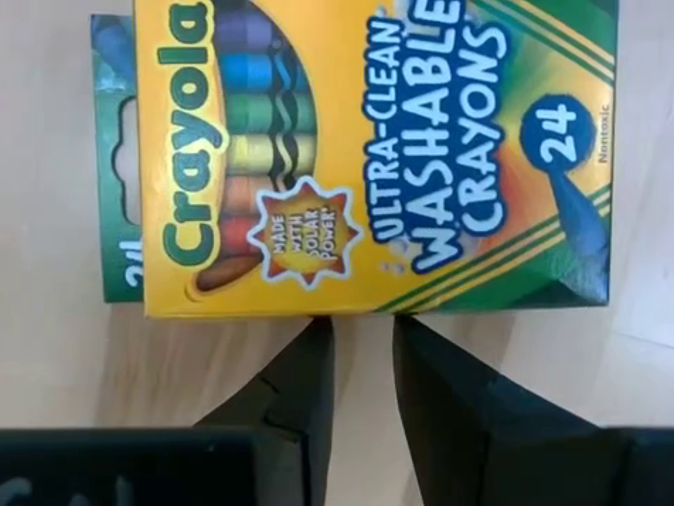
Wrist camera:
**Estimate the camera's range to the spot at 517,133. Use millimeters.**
About 83 millimeters

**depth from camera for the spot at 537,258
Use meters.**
About 0.084 meters

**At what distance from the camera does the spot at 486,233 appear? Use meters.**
About 0.082 meters

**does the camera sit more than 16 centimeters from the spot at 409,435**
No

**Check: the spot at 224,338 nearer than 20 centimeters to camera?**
Yes

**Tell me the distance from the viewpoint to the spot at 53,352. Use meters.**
About 0.110 meters

